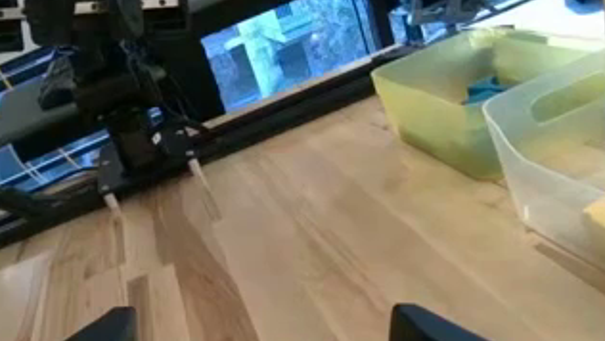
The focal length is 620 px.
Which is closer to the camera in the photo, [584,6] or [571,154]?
[571,154]

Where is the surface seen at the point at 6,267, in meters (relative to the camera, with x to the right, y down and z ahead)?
(-0.332, 0.108, 0.653)

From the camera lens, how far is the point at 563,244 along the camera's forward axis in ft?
1.315

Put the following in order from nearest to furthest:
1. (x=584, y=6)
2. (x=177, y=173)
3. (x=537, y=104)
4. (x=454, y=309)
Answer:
(x=454, y=309) < (x=537, y=104) < (x=177, y=173) < (x=584, y=6)

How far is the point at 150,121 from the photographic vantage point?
0.733 meters

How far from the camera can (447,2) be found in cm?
323.6

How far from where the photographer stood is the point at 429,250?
44.5cm

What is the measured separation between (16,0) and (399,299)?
0.399m

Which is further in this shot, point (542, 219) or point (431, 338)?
point (542, 219)

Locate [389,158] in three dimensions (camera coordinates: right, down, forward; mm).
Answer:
(80, -10, 611)

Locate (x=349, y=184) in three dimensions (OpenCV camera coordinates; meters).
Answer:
(0.040, 0.014, 0.582)

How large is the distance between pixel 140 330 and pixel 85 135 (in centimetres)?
71.4

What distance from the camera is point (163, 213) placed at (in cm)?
65.5

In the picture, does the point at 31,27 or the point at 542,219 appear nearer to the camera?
the point at 542,219

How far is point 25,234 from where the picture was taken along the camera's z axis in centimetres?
72.2

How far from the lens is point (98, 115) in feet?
2.283

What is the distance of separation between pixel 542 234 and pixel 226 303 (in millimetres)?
217

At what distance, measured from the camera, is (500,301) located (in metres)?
0.371

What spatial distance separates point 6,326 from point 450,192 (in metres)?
0.399

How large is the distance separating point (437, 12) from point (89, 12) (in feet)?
9.431

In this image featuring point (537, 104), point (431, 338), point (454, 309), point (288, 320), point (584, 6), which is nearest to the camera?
point (431, 338)

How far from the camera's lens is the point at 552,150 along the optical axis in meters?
0.497

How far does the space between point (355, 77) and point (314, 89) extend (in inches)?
2.19
